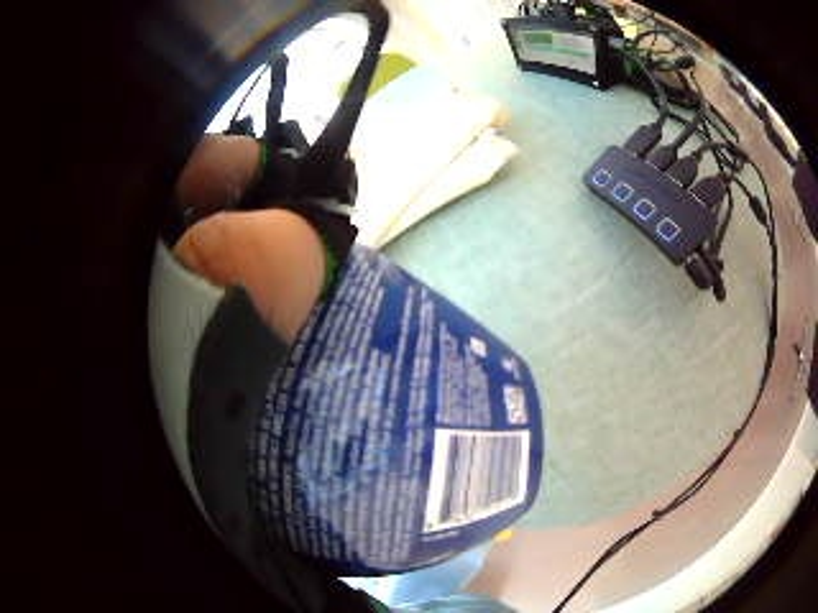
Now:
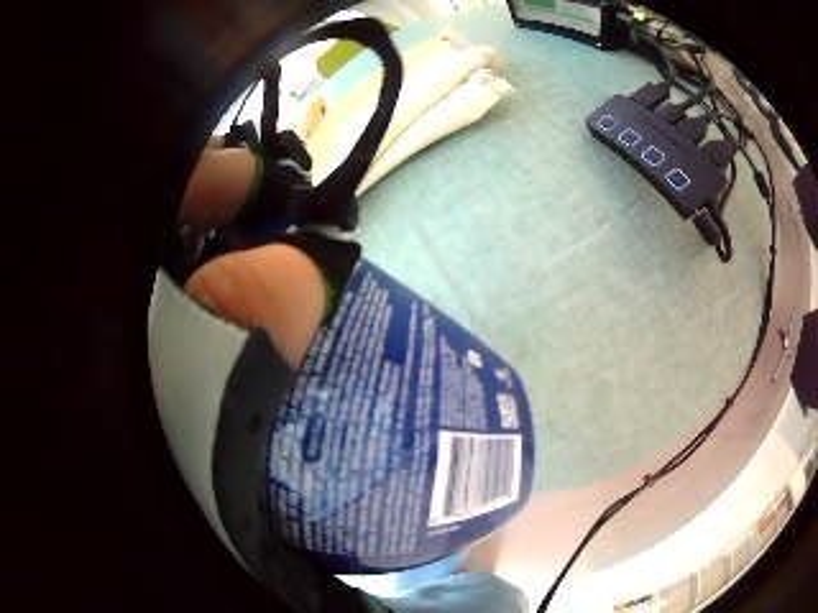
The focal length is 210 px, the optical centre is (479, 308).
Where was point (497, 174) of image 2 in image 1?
[505, 234]
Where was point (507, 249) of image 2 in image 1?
[513, 303]
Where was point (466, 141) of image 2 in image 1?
[477, 202]
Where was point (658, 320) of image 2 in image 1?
[656, 363]
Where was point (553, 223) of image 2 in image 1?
[555, 278]
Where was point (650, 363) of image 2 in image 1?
[650, 405]
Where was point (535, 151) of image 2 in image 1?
[539, 210]
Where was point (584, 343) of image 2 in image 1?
[584, 388]
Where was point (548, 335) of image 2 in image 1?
[550, 381]
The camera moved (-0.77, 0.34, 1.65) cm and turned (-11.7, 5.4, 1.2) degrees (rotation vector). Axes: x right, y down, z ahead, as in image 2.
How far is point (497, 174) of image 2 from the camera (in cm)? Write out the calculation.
In image 1: (505, 234)
Lens distortion: too large to triangulate
Estimated depth ≈ 12.5 cm
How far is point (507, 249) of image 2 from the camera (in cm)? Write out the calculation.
In image 1: (513, 303)
Lens distortion: small
Without the rotation = (513, 303) rotated by (11.7, -5.4, -1.2) degrees = (493, 259)
Parallax in x = 493 − 507 = -14 px
Pixels from centre = 493 − 479 = 14 px
Depth = (focal length × move right − pixels from centre × move ahead) ÷ parallax = (210 × (-0.77) − 14 × 1.65) ÷ (-14) = (-161.7 − 23.1) ÷ (-14) = -184.8 ÷ (-14) = 13.2 cm
